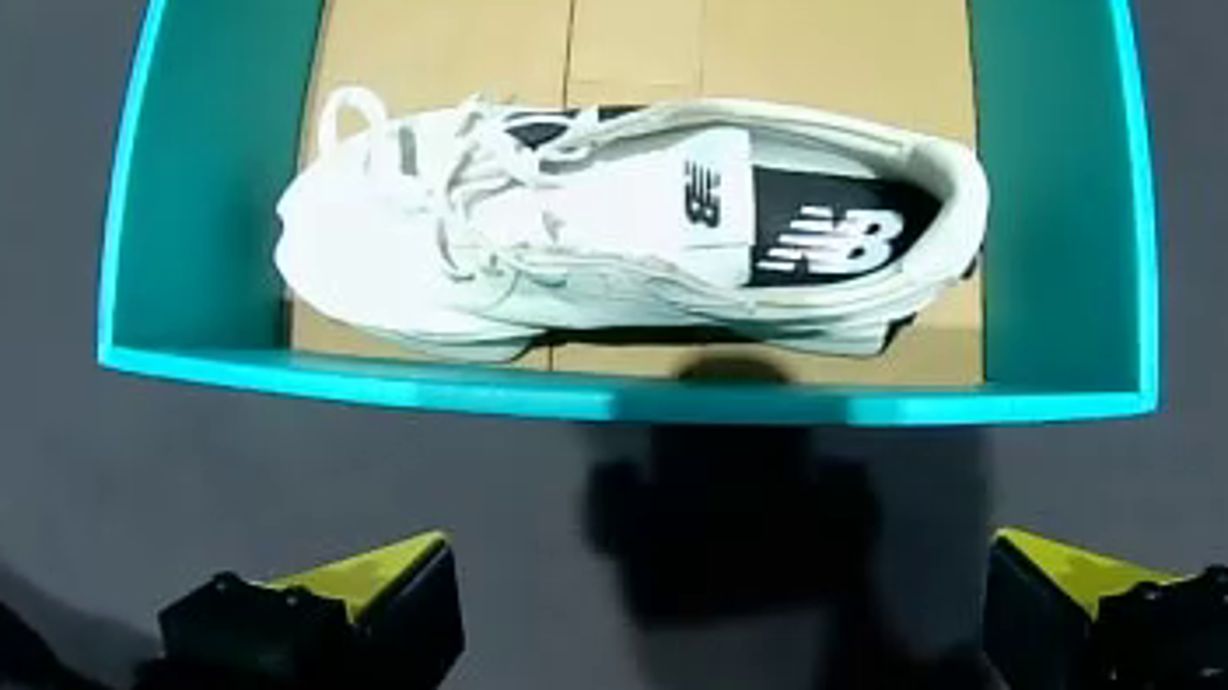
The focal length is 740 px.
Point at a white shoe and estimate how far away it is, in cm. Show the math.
Pixel: (477, 229)
Endpoints: (628, 326), (635, 109)
Span in pixels = √((635 - 628)² + (326 - 109)²) = 217 px
True span ≈ 7.5 cm
Distance from the camera = focal length · true span / span in pixels = 740 · 7.5 / 217 = 25.6 cm
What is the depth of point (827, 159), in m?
0.29
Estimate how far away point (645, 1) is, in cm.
35.9
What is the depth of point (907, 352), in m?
0.35
